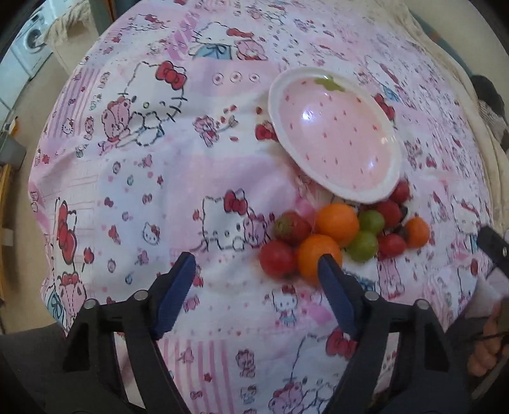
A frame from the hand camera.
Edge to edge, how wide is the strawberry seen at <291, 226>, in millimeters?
Roughly 29 mm.

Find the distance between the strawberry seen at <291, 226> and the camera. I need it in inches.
Close to 6.4 in.

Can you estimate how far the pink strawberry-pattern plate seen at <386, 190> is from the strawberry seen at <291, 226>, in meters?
The distance is about 0.136 m.

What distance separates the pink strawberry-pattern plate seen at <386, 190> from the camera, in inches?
Looks like 7.8 in.

